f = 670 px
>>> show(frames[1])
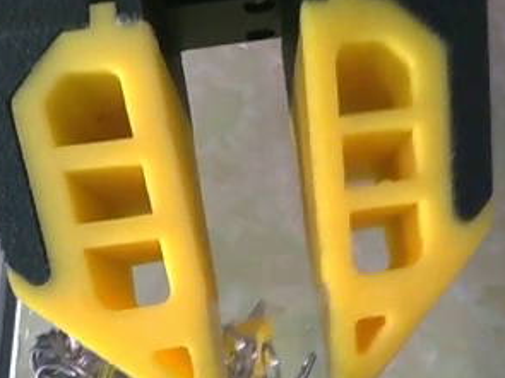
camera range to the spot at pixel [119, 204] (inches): 4
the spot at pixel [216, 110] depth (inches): 15
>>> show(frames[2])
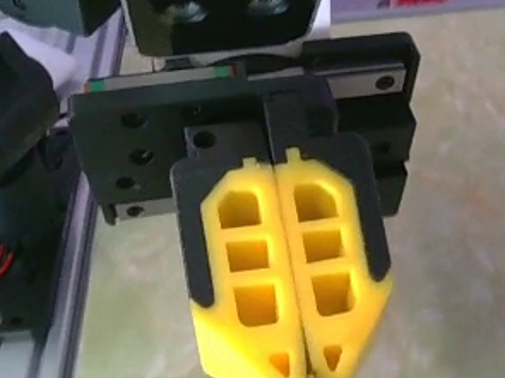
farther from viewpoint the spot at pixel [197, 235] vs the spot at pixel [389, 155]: spot at pixel [389, 155]
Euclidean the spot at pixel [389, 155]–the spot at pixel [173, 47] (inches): 4
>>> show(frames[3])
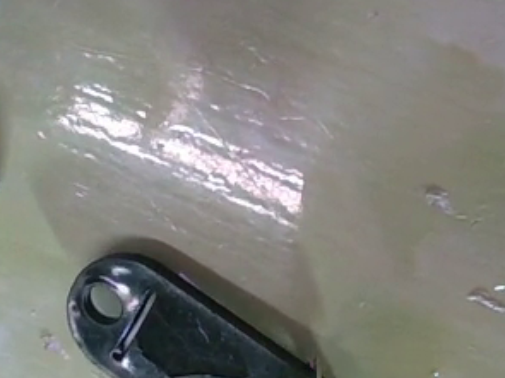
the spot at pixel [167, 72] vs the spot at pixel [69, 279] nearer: spot at pixel [167, 72]
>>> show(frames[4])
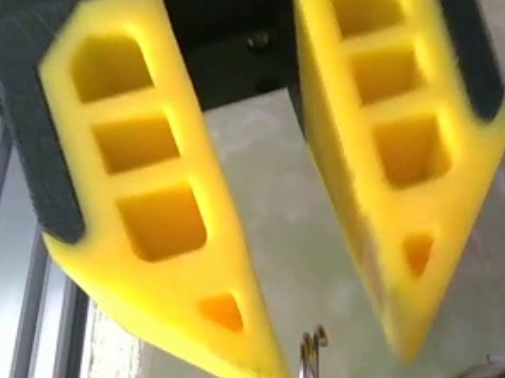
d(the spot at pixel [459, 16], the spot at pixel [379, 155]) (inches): 1
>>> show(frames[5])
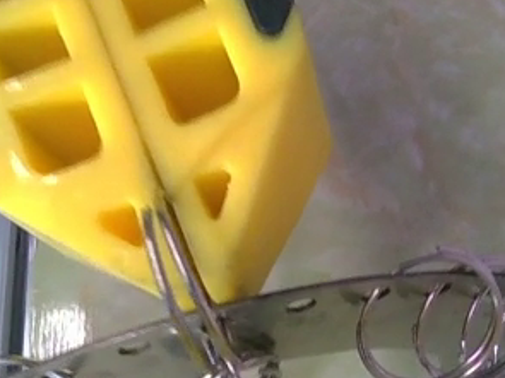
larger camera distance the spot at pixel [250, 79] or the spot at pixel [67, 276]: spot at pixel [67, 276]
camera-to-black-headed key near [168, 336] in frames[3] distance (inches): 4
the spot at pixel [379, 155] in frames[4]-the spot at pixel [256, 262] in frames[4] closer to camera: spot at pixel [379, 155] in frames[4]
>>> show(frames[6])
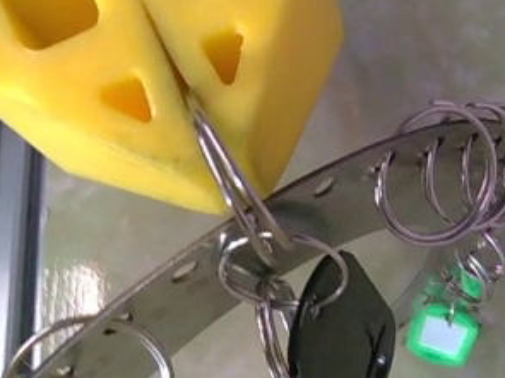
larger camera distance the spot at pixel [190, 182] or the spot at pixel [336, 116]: spot at pixel [336, 116]
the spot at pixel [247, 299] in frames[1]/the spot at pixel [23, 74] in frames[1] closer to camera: spot at pixel [23, 74] in frames[1]
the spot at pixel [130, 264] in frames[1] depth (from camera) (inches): 4
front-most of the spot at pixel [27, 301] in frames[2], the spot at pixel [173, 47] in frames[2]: spot at pixel [173, 47] in frames[2]
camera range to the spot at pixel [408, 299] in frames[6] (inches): 11
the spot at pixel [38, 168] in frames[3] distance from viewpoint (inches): 4
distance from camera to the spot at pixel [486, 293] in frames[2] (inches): 17
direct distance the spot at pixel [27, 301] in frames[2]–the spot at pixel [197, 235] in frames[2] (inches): 13
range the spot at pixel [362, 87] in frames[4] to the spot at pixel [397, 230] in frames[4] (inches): 1
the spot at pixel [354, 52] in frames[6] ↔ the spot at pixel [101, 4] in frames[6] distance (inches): 11
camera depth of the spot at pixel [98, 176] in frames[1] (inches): 4
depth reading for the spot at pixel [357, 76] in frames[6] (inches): 13
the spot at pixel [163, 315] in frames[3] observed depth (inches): 4
